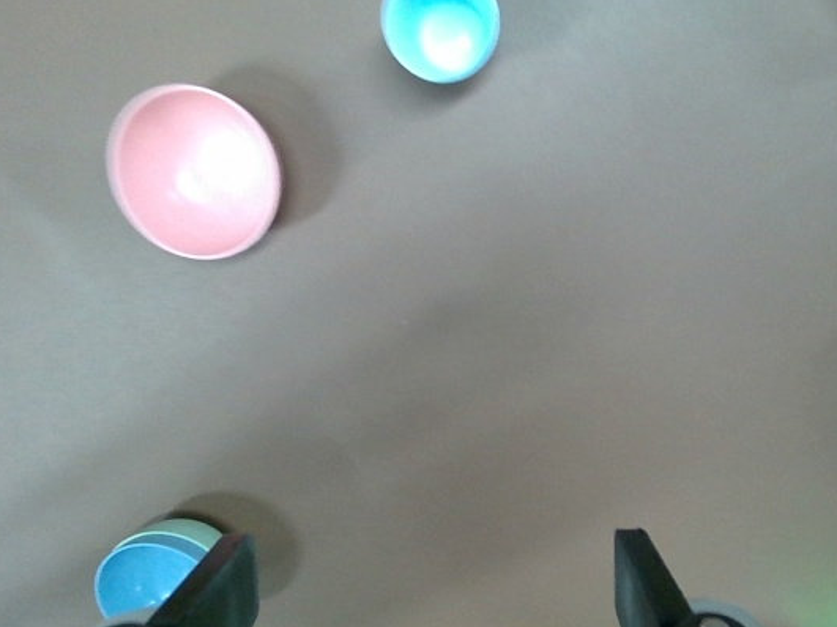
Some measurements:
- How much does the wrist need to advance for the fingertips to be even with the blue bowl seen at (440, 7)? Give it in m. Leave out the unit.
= 0.334
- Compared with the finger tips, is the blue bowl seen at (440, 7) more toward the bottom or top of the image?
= top
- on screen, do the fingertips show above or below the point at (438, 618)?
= above
